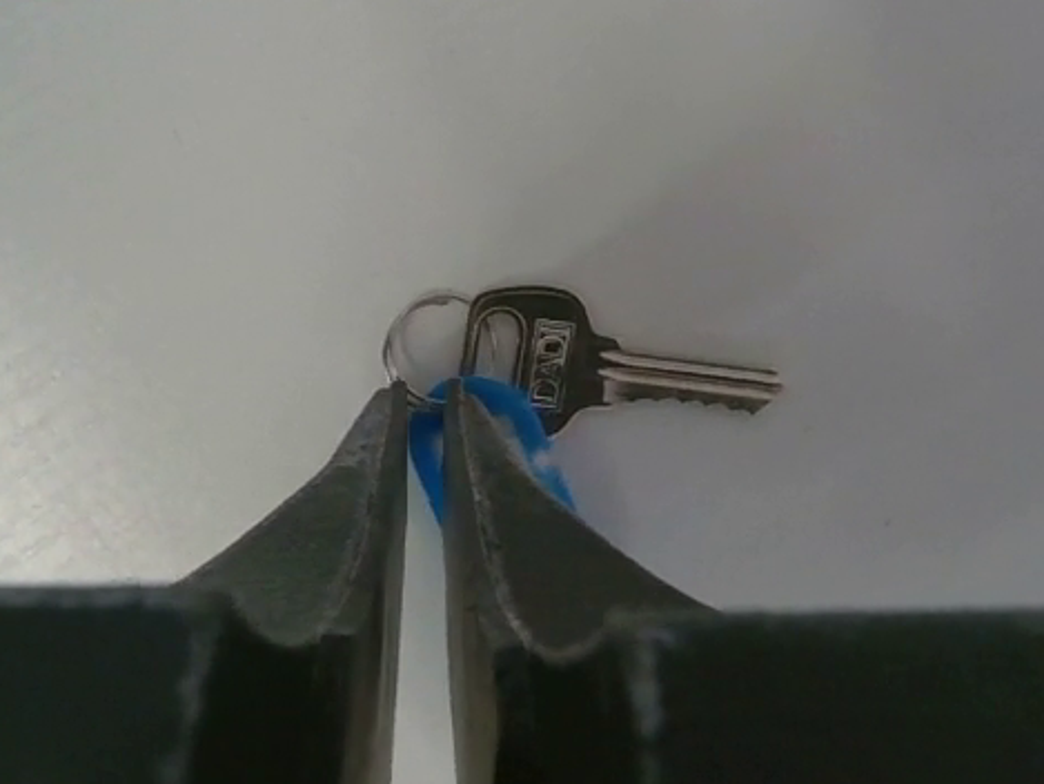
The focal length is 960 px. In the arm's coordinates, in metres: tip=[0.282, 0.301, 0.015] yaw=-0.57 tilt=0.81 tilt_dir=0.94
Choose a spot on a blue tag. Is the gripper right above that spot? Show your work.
Blue tag: pixel (526, 417)
Spot straight below the gripper: (419, 403)
Gap right in the picture ≈ 0.017 m
Gap up in the picture ≈ -0.002 m
Picture right, in the arm's axes = (cos(yaw), sin(yaw)) = (cos(-0.57), sin(-0.57)) = (0.842, -0.540)
Picture up, in the arm's axes = (-sin(yaw), cos(yaw)) = (0.540, 0.842)
Move = gap right × picture right + gap up × picture up = 0.017 × (0.842, -0.540) + (-0.002) × (0.540, 0.842) = (0.013, -0.011) m
Goal = tip + move = (0.282, 0.301) + (0.013, -0.011) = (0.295, 0.290) m
Distance to move = √(0.013² + (-0.011)²) = 0.017 m
Lined up (within 0.02 m)? 0.017 < 0.02, so yes
